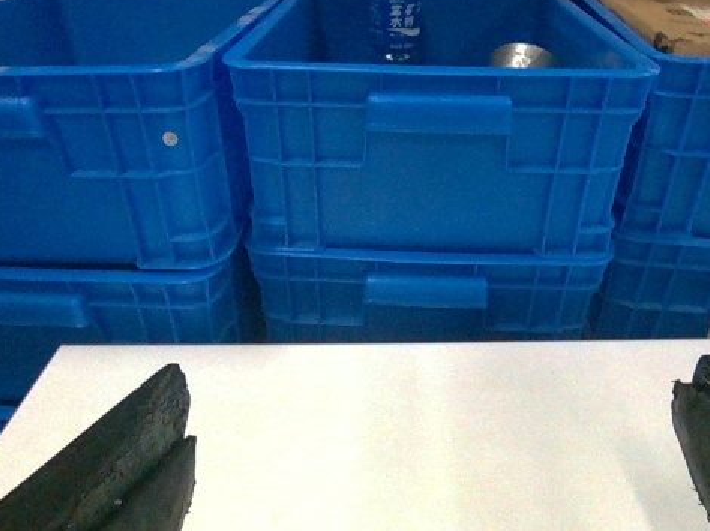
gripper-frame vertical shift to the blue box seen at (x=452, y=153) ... down: 109 mm
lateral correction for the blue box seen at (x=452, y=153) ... right
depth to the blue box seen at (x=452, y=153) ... 454 mm
